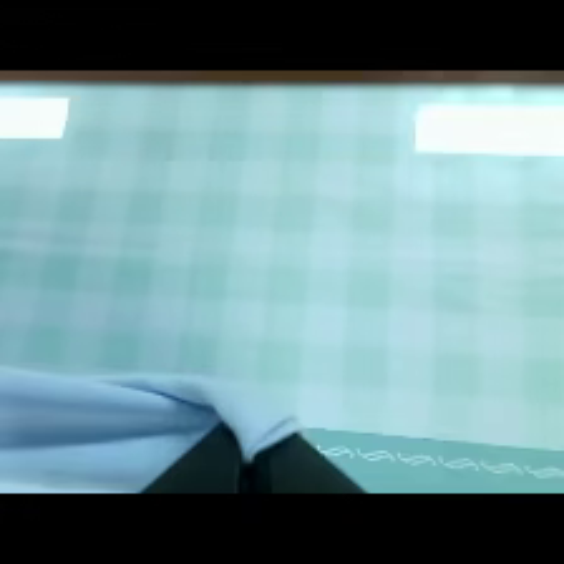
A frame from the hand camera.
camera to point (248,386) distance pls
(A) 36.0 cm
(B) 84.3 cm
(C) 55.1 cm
(C)

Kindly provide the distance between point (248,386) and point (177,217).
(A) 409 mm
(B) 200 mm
(B)

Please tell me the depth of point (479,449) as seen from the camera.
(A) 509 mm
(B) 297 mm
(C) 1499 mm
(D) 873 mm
(A)

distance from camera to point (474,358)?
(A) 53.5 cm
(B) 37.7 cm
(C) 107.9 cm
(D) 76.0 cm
(A)

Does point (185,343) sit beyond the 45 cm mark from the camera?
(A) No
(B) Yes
(B)

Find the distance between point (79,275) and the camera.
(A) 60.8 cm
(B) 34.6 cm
(A)

